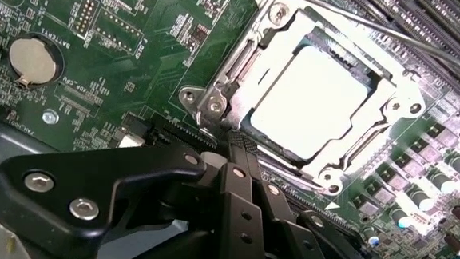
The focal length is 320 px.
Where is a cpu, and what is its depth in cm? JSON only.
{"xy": [313, 101], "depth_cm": 14.3}
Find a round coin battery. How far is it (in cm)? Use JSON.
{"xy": [32, 61], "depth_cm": 13.8}
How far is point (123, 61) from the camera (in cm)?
14.3
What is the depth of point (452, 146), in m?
0.16
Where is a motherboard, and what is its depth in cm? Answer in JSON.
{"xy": [134, 53], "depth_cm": 14.1}
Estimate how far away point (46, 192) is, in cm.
7.1
